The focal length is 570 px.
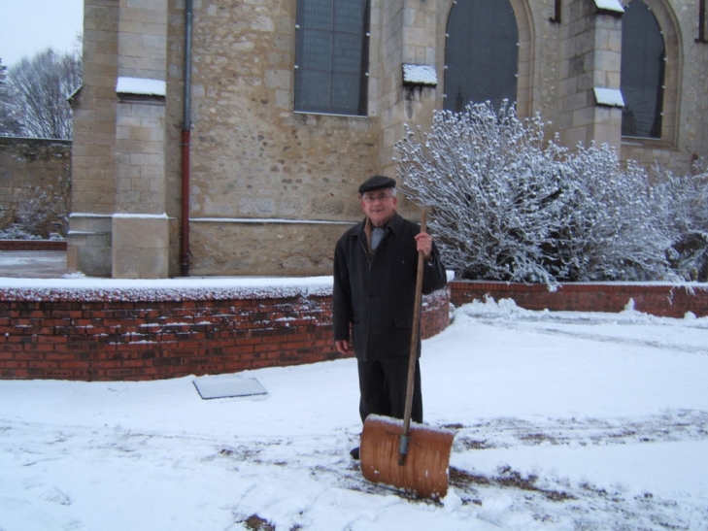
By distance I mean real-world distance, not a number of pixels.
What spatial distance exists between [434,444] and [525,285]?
21.3ft

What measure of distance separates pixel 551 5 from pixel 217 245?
8969mm

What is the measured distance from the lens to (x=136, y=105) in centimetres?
902

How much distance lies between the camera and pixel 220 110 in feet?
35.7

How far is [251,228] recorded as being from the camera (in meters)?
11.0

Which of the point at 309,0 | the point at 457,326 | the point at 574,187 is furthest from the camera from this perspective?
the point at 309,0

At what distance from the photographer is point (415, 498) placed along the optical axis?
9.94ft

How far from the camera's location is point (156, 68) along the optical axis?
30.0 ft

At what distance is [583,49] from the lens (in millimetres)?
11980

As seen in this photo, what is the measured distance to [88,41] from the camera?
31.8 ft

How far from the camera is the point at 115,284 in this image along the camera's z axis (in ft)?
16.5

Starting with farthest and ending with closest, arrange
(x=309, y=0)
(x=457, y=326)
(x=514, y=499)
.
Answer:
(x=309, y=0), (x=457, y=326), (x=514, y=499)

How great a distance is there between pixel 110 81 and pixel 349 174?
471cm

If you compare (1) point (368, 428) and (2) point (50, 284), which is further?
(2) point (50, 284)

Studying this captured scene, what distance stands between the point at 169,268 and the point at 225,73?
3.88 meters

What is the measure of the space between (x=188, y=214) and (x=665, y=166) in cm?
1154

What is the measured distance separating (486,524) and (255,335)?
3205 millimetres

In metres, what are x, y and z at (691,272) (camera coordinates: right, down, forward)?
(6.71, 0.14, 11.29)

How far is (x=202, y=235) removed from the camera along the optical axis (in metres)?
10.8

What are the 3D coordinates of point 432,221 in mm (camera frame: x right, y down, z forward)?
(1361, -756, 9827)

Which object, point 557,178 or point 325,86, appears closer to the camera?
point 557,178

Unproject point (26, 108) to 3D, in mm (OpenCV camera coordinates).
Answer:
(-21925, -10539, 38049)
